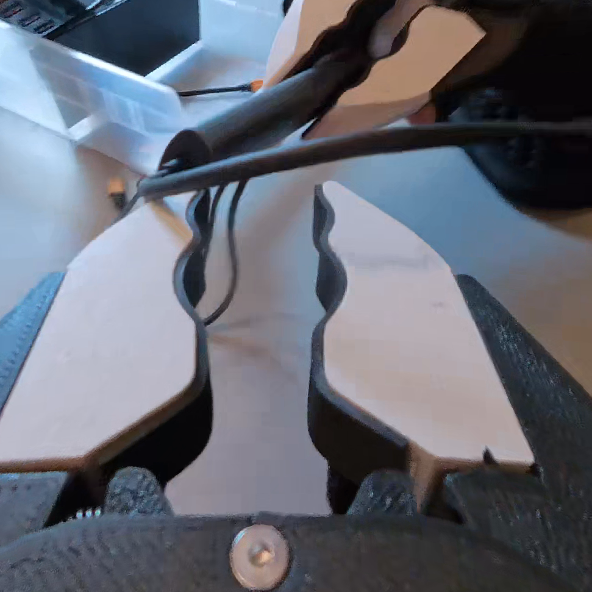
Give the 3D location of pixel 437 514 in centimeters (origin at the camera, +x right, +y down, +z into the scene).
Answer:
(1.8, 2.7, 7.1)

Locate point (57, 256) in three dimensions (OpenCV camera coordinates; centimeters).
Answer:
(-16.2, -2.9, 32.1)

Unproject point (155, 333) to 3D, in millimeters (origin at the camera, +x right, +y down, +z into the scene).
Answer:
(-23, 5, 81)

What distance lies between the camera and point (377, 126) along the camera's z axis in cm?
19.8

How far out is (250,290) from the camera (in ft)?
1.033

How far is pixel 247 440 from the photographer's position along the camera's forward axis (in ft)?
0.873

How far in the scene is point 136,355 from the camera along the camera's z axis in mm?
77

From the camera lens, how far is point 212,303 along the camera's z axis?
30.8 centimetres

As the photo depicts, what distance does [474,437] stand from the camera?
0.233 ft

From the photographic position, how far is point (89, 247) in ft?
0.316

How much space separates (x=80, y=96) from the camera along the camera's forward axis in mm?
321

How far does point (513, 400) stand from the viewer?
7.6 cm
